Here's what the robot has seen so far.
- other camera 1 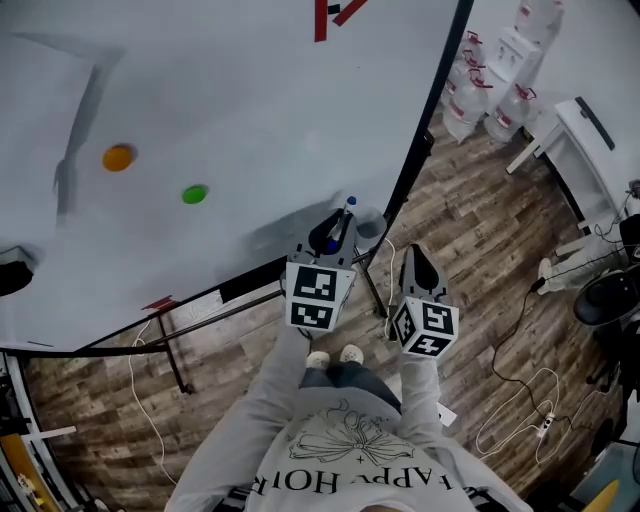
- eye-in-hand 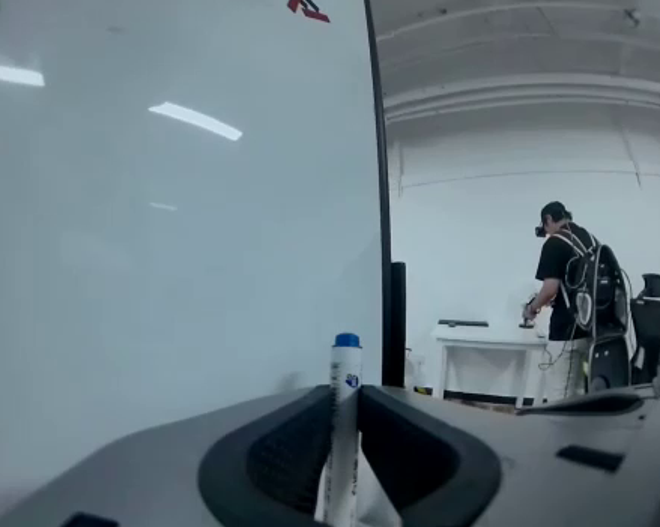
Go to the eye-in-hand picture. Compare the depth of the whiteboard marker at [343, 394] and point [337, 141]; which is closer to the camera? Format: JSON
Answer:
{"value": "whiteboard marker at [343, 394]"}
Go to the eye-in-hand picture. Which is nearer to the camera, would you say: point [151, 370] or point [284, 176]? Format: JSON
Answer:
{"value": "point [151, 370]"}
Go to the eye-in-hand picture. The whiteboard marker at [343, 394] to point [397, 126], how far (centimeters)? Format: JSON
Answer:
{"value_cm": 301.5}
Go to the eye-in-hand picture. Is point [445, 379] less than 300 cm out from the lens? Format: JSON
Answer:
{"value": true}
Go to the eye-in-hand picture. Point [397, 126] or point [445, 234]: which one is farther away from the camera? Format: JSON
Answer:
{"value": "point [397, 126]"}
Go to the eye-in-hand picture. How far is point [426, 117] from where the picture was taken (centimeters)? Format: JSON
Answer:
{"value_cm": 226.3}
